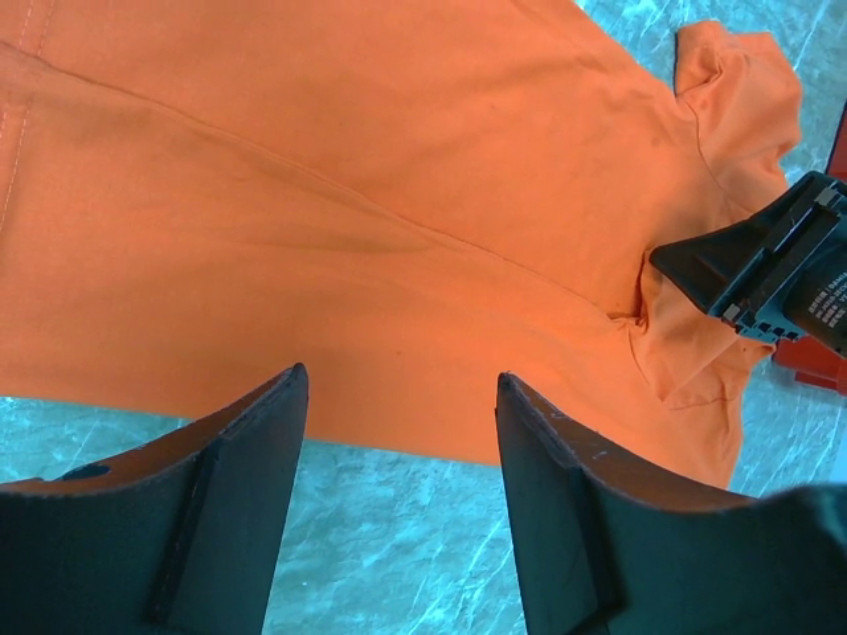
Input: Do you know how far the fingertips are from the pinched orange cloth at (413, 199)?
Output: Around 17.0cm, I'd say.
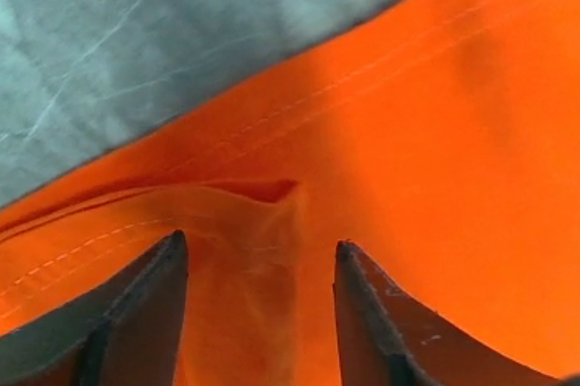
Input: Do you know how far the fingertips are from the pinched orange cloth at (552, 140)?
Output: Around 9.7cm, I'd say.
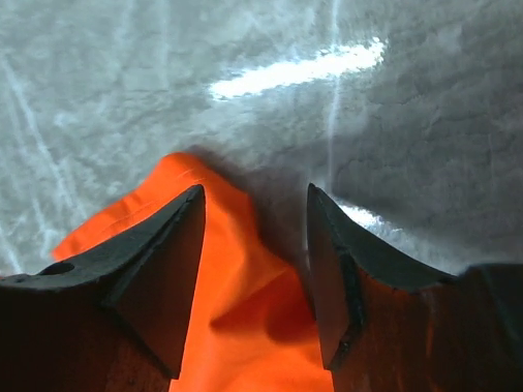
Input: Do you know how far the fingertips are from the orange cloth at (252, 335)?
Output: Around 5.3cm, I'd say.
